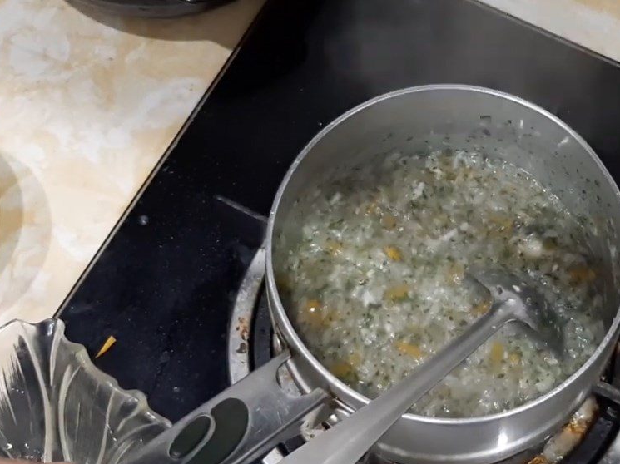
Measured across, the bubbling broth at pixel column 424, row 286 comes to 16.8 centimetres.
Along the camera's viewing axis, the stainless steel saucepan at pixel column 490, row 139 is 63.0 centimetres out.
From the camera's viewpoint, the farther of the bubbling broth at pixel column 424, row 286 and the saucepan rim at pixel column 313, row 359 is the bubbling broth.
